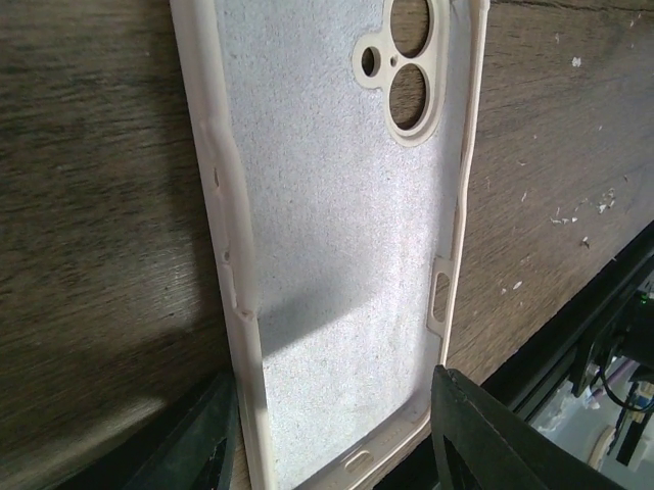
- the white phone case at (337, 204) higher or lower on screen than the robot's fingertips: higher
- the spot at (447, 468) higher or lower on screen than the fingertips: lower
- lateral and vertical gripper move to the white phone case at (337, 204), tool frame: right: 1 millimeter / up: 39 millimeters
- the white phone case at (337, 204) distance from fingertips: 46 millimeters
